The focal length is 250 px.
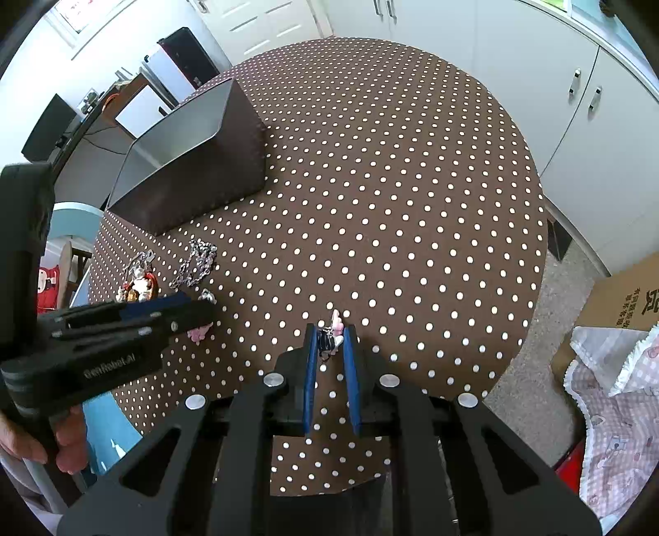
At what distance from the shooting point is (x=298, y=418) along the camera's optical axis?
6.1cm

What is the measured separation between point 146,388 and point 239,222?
0.182 meters

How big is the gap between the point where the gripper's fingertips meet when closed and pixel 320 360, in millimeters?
26

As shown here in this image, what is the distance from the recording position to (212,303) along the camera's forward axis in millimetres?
177

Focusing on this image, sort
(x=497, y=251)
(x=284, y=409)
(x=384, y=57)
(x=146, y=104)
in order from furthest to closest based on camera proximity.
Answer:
(x=146, y=104) → (x=384, y=57) → (x=497, y=251) → (x=284, y=409)

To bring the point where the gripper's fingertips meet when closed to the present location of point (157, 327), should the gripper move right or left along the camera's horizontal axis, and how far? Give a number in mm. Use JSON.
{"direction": "left", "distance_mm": 90}

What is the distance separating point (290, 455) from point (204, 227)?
0.638 feet

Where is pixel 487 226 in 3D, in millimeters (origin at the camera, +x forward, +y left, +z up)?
(142, -103, 28)

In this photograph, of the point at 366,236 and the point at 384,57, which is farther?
the point at 384,57

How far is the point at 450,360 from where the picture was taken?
0.126m

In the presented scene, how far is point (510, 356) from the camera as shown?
11.6 cm

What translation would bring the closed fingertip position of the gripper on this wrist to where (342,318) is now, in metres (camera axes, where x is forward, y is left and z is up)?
(0.021, -0.006, 0.007)

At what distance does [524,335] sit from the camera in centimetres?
11.7

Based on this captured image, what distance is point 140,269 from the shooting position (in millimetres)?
202

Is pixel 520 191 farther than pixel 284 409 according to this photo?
Yes

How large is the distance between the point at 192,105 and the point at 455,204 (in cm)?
24.8

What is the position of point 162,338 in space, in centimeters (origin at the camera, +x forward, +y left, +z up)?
(10.6, 8.6, -3.6)

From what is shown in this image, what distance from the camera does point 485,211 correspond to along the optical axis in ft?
0.475

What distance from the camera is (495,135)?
0.158m

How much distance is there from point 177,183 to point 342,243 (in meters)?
0.137

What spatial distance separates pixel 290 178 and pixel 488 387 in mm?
204

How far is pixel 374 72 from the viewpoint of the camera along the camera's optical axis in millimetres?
217

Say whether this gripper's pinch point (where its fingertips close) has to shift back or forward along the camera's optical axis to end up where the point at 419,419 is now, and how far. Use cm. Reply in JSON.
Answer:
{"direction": "back", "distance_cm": 7.5}

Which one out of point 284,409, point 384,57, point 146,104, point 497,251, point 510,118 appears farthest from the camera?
point 146,104

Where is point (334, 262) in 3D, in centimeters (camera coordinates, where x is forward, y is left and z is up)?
(16.3, -0.3, 0.5)

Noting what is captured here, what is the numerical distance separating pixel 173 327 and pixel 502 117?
308 millimetres

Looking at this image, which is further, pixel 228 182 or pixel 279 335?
pixel 228 182
